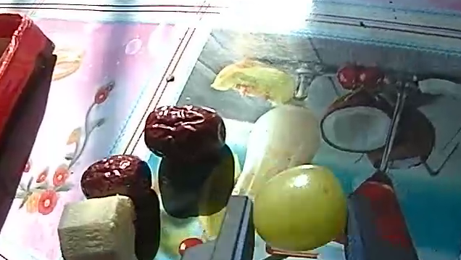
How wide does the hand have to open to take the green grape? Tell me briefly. Looks like 0.024 m.
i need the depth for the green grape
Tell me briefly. Somewhere near 0.110 m.
